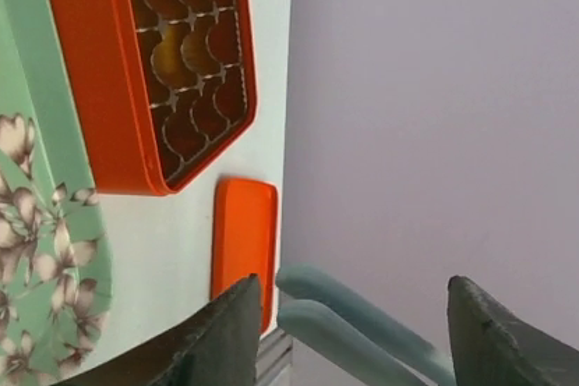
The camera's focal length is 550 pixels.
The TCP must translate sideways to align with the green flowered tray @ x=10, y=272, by 168 mm to the left.
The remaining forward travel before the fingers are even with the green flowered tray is 69 mm.
